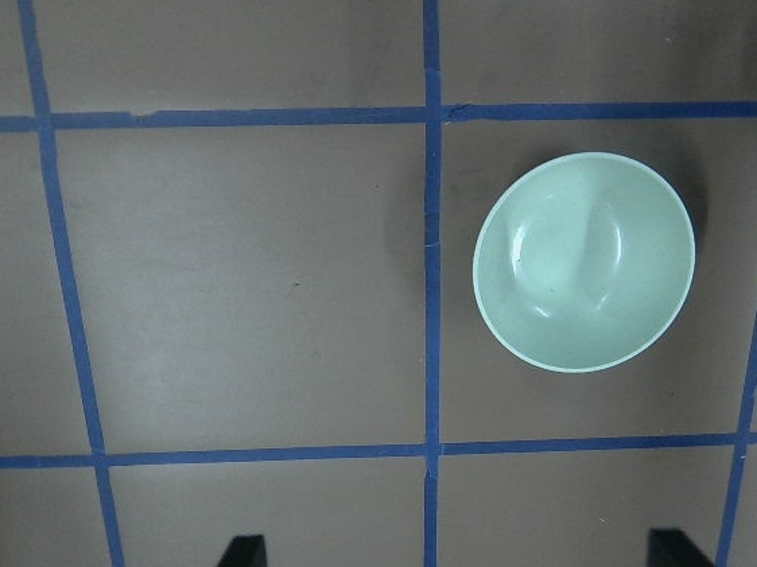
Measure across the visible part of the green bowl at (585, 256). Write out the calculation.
Physical size ~ 13.5 cm
Edges: (502, 343), (664, 181)
Size in the image = sqrt((664 - 502)**2 + (343 - 181)**2) = 229 px
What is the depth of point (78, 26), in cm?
37.7
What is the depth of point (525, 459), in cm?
48.0
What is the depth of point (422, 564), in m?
0.505
